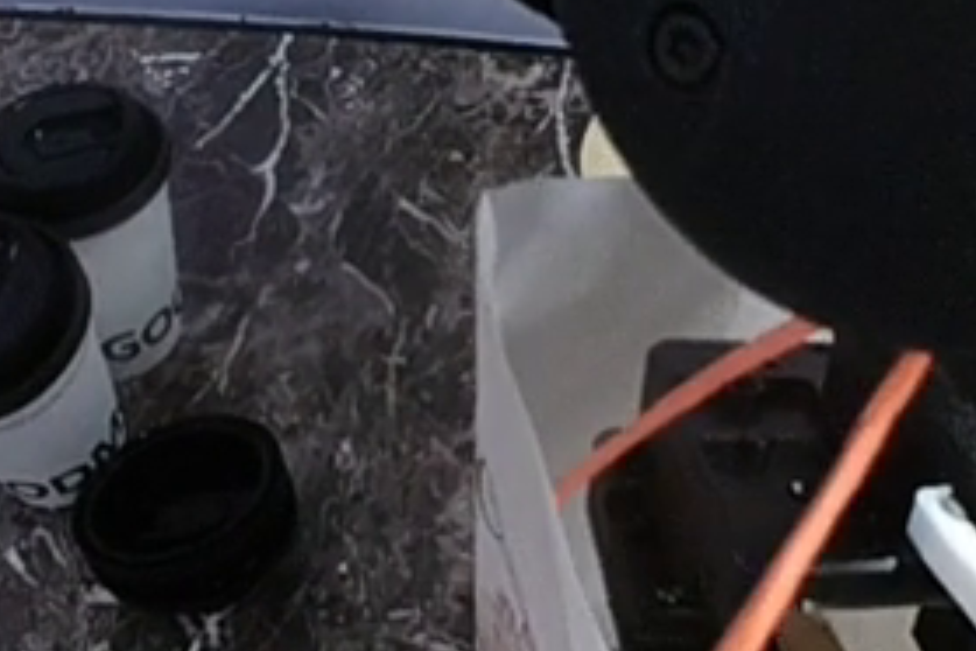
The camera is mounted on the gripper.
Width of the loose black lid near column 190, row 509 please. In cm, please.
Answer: 8.6
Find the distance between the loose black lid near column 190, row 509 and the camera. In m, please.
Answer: 0.469
